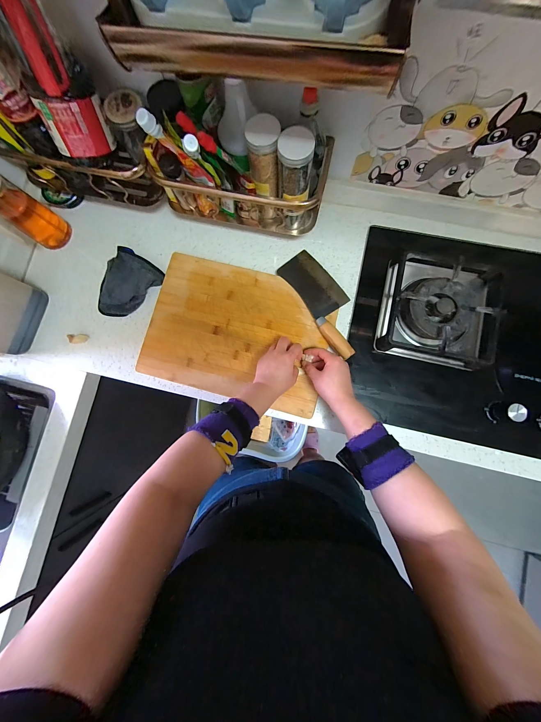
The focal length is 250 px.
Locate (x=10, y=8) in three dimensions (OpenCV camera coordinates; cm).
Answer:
(-34.4, -46.7, 32.5)

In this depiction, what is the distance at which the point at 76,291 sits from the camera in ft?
1.989

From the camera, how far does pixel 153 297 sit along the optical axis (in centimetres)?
60.1

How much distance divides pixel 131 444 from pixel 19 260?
54.9 cm

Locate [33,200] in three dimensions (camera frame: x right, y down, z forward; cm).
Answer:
(-53.1, -35.9, 55.0)

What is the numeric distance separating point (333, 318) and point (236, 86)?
0.413 metres

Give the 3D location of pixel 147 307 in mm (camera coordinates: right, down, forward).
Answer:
(-300, -131, 601)

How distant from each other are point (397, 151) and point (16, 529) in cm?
114.1

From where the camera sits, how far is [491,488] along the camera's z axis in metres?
1.244

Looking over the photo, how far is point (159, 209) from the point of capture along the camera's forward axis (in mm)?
609

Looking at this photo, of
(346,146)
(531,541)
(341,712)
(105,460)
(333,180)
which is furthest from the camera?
(531,541)

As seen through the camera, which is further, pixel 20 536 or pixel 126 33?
pixel 20 536

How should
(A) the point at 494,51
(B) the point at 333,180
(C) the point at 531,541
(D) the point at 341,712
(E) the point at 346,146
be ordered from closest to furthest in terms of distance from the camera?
(D) the point at 341,712 → (A) the point at 494,51 → (E) the point at 346,146 → (B) the point at 333,180 → (C) the point at 531,541

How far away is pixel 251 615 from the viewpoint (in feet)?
1.011

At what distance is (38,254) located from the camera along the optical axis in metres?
0.623

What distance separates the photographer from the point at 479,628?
0.204m

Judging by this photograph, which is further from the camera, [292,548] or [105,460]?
[105,460]

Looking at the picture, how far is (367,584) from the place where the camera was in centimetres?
31.8

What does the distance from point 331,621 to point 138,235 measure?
32.24 inches

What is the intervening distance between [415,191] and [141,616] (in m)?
0.800

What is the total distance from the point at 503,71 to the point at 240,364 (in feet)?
1.980

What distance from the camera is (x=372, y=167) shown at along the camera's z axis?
519 millimetres
